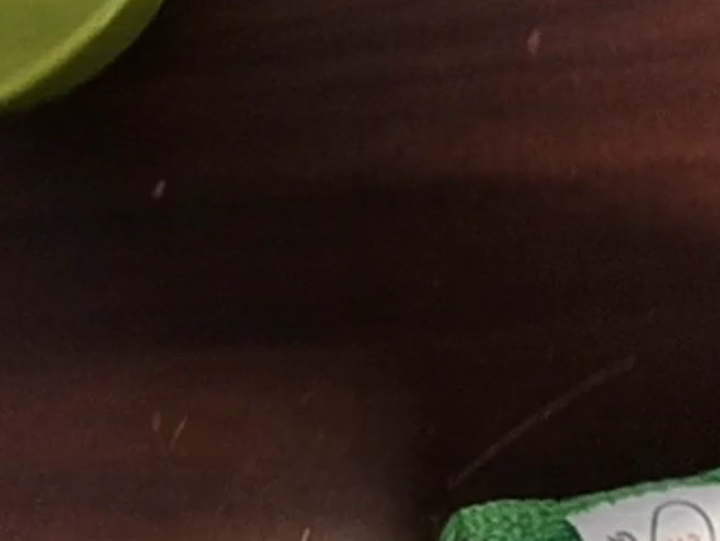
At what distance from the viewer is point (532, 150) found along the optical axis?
0.569ft

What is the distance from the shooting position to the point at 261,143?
17.4 cm

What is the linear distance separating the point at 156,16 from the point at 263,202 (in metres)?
0.056

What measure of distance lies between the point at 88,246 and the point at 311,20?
7.8cm

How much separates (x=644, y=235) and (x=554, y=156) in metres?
0.030

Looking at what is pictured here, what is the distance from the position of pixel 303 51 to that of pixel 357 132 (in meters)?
0.024

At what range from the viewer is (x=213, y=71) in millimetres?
174

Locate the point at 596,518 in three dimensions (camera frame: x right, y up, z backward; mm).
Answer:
(33, -36, -98)

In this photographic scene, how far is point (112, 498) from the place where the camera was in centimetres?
17.3

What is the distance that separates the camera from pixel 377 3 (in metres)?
0.174

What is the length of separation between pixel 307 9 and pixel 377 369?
0.089 m

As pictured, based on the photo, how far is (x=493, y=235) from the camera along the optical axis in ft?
0.569

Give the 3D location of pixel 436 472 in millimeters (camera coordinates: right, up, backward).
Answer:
(18, -49, -173)

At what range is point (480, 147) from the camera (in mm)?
174

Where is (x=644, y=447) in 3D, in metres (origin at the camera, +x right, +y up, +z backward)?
(0.070, -0.046, -0.172)

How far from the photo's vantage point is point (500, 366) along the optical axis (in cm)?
17.3

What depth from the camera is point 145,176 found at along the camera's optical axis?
17.4cm

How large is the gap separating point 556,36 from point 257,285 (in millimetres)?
96
